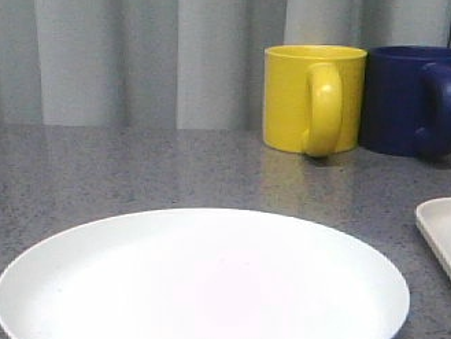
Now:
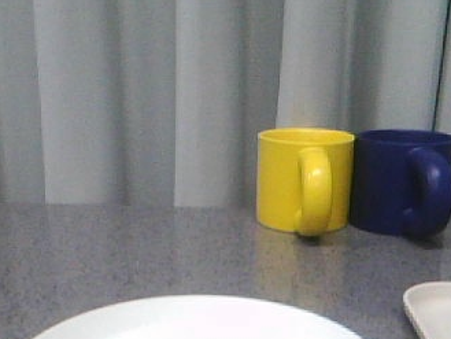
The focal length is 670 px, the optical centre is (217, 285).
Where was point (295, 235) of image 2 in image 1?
[302, 156]
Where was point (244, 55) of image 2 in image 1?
out of view
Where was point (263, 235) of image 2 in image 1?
[270, 155]
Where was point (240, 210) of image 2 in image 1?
[245, 132]
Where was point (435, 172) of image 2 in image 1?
[450, 87]
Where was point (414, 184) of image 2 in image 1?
[428, 101]
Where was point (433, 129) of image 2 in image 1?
[449, 46]
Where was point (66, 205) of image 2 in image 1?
[65, 128]
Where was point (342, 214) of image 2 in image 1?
[351, 134]
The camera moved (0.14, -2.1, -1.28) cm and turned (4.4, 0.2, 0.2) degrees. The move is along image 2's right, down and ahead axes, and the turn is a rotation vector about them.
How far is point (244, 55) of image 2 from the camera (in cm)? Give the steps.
Match in image 1: out of view, so can't triangulate
Estimated depth: about 65.0 cm
